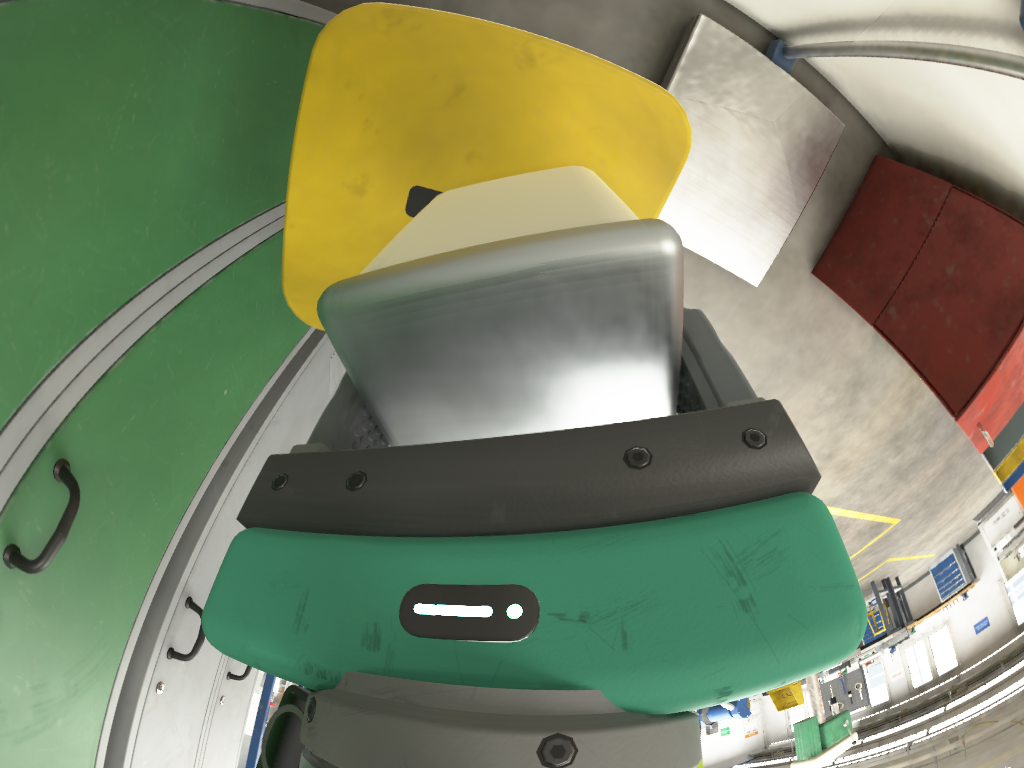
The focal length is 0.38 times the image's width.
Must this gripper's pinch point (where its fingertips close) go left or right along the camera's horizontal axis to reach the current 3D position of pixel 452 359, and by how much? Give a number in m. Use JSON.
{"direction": "left", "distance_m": 0.019}

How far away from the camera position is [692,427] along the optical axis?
0.061 metres

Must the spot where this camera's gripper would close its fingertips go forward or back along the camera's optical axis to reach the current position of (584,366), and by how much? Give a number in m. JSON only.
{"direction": "back", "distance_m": 0.056}

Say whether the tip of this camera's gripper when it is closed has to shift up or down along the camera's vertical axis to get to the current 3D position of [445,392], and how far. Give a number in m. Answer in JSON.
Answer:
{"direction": "down", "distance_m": 0.030}

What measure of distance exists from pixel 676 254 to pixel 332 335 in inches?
3.33

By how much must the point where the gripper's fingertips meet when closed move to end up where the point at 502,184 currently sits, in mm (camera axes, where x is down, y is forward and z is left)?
(-59, 3, 9)

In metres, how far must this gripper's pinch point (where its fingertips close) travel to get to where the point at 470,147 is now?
0.148

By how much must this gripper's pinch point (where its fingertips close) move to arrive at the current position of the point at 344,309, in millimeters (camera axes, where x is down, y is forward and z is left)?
(9, -63, 45)

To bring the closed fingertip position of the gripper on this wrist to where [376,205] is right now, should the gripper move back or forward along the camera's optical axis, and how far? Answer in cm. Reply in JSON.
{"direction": "forward", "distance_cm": 9.6}

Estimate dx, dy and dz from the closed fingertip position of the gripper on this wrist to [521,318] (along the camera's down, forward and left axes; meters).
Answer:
(0.013, -0.064, 0.003)

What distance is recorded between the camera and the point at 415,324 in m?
0.089

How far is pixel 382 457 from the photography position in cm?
7.1

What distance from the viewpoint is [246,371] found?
489 mm

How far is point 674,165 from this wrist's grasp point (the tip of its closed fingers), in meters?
0.173

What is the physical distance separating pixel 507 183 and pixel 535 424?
108 mm

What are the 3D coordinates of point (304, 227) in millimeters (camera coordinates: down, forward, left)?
(-122, 255, 161)

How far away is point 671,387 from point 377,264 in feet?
0.281

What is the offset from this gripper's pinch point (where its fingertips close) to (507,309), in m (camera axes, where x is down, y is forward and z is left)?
(0.011, -0.065, 0.006)

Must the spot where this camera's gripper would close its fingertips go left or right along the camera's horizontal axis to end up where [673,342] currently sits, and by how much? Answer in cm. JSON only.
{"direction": "right", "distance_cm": 3.5}

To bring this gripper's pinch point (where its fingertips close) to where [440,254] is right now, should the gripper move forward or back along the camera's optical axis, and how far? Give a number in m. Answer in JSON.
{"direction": "back", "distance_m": 0.064}
